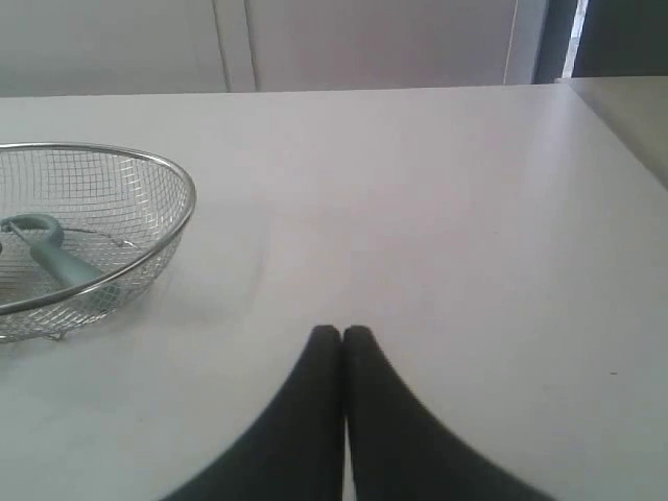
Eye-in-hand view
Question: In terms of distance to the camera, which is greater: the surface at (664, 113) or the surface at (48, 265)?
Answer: The surface at (664, 113) lies farther out.

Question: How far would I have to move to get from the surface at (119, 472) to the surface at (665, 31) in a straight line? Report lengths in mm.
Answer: Just about 958 millimeters.

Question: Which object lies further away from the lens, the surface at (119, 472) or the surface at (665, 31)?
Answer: Farther: the surface at (665, 31)

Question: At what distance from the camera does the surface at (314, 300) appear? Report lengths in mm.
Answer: About 361 millimeters from the camera.

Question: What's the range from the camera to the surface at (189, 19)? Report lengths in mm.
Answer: It's about 996 millimeters away.

